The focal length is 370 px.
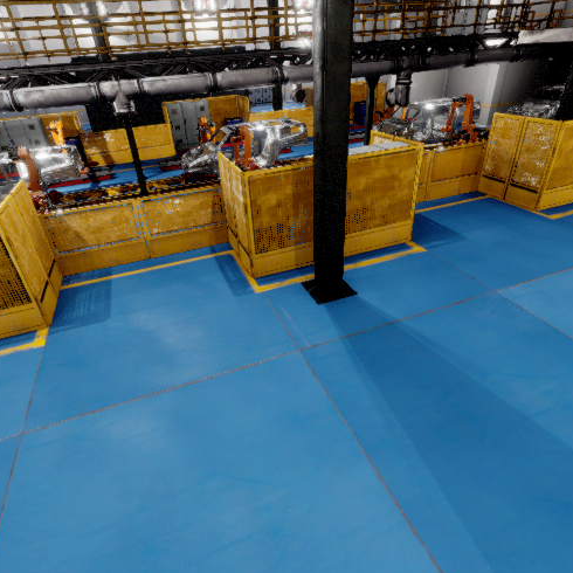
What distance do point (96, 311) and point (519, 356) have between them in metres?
7.36

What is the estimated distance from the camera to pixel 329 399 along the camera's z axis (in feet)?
17.0

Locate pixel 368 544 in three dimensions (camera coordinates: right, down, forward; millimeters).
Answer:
(789, 2487, 3698)

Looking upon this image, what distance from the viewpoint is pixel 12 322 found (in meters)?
6.55

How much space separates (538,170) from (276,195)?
7.40 meters

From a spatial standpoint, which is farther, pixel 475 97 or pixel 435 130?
pixel 475 97

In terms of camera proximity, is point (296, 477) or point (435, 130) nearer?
point (296, 477)

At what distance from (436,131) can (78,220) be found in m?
15.3

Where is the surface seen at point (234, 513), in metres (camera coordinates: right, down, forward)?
(-0.55, 2.39, 3.96)

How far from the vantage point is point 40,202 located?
9487 millimetres

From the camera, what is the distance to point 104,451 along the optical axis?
4.61 meters

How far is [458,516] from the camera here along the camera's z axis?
3894mm

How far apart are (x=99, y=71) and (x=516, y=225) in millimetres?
11486

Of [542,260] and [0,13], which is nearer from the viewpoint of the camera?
[542,260]

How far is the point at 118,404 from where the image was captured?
5.24 meters

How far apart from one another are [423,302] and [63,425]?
240 inches

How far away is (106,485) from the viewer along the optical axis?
167 inches

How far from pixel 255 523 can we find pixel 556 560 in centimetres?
279

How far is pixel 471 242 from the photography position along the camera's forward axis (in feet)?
29.3

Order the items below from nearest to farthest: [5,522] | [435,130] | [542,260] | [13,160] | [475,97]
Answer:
[5,522] < [542,260] < [13,160] < [435,130] < [475,97]

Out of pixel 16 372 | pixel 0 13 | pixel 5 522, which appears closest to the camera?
pixel 5 522

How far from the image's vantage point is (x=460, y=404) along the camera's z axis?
16.6ft

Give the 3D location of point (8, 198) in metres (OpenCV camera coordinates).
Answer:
(-4.79, -1.52, 6.23)
